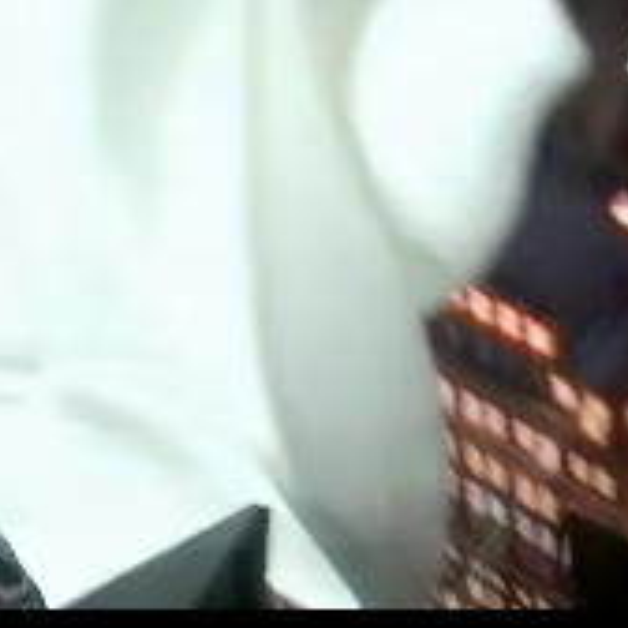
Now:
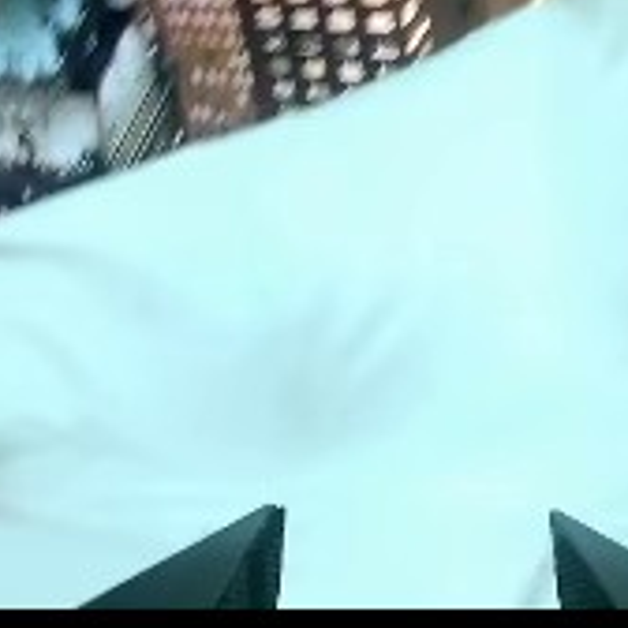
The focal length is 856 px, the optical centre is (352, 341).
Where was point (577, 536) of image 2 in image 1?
on the gripper
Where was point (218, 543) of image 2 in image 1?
on the gripper
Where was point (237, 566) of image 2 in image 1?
on the gripper
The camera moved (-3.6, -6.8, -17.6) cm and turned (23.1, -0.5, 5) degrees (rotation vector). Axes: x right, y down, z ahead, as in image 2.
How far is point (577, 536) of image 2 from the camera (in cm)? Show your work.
Match in image 1: it moves with the camera, so can't triangulate
Depth by eye ~ 14.8 cm
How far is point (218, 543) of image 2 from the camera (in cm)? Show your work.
Match in image 1: it moves with the camera, so can't triangulate
Depth by eye ~ 14.1 cm
